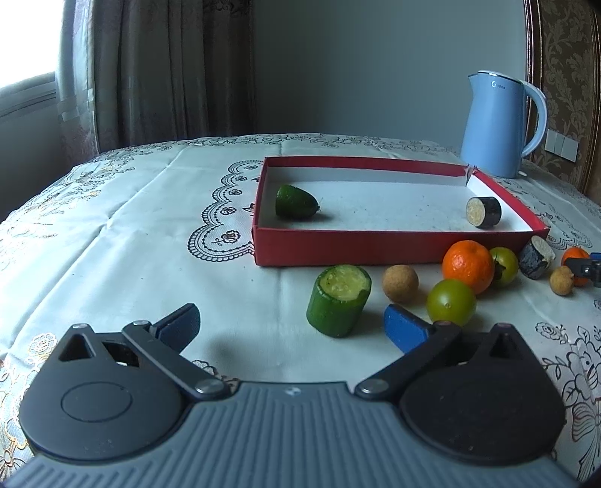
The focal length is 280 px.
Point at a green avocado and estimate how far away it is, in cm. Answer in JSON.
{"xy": [295, 202], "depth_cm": 26.5}
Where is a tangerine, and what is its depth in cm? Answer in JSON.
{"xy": [468, 265], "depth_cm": 17.3}
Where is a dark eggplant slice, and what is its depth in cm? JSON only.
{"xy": [483, 212], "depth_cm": 25.8}
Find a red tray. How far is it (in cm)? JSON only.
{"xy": [376, 247], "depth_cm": 20.6}
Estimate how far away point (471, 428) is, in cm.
3.9
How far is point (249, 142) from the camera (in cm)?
58.1
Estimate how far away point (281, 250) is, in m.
0.207
